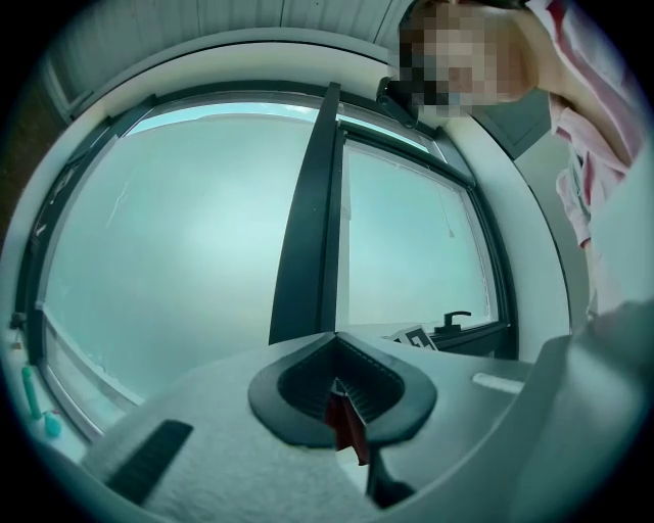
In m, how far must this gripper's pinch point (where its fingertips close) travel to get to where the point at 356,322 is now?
0.304

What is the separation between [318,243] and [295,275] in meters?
0.078

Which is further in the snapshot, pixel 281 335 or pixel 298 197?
pixel 298 197

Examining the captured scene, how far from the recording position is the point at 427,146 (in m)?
0.927

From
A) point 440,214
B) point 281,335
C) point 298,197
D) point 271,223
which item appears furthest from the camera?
point 440,214

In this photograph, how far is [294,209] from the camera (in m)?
0.317

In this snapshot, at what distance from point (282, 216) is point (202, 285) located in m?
0.277

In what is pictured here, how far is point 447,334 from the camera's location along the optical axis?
0.372 meters

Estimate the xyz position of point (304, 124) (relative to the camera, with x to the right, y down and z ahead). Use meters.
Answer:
(-0.120, -0.614, 0.557)

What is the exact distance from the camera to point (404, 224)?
0.530 m

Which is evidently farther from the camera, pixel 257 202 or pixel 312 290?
pixel 257 202

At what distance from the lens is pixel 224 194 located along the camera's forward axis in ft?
1.295

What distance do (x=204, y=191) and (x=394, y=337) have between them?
608 mm

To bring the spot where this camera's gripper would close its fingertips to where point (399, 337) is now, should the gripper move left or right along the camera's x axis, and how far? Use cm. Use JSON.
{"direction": "right", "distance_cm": 7.0}

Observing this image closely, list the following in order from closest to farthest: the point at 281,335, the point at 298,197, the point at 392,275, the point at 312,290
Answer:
1. the point at 281,335
2. the point at 312,290
3. the point at 298,197
4. the point at 392,275

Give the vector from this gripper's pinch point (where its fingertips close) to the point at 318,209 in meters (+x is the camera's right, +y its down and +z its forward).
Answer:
(-0.035, -0.165, 0.222)

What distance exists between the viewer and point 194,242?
34.0 centimetres

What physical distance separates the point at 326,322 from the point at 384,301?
0.690 ft

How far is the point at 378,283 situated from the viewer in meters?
0.436

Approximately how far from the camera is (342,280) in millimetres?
415

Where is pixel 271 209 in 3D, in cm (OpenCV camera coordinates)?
(-16.7, -14.1, 40.7)

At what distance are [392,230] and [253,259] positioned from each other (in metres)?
0.444

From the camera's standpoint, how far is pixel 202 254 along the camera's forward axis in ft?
1.105

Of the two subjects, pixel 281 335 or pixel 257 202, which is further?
pixel 257 202

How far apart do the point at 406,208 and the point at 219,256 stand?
2.132 ft

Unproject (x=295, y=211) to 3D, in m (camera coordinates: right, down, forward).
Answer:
(-0.074, -0.103, 0.316)

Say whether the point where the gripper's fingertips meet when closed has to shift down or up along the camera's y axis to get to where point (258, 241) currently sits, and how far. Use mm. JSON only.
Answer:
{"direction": "up", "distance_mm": 101}
